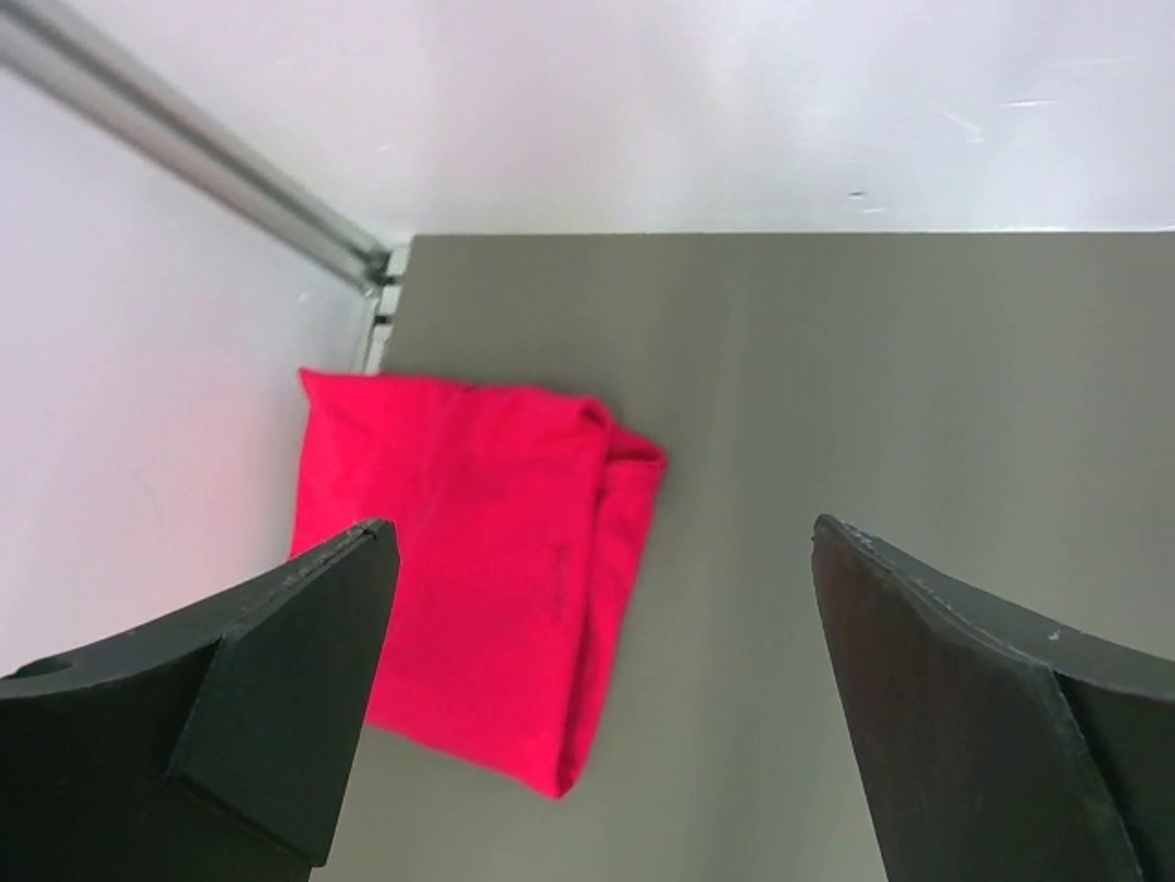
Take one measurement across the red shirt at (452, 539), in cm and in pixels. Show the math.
Real size ≈ 19.8 cm
Edge pixels: (402, 735), (493, 384)
Apparent size = sqrt((493 - 402)^2 + (735 - 384)^2) = 363 px
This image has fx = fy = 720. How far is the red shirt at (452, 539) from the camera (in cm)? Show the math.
Depth = focal length * real size / apparent size = 720 * 19.8 / 363 = 39.3 cm
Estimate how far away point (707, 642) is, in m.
0.367
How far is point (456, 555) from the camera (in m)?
0.398
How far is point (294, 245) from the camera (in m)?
0.476
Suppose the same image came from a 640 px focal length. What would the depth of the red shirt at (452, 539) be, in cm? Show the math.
Depth = focal length * real size / apparent size = 640 * 19.8 / 363 = 34.9 cm
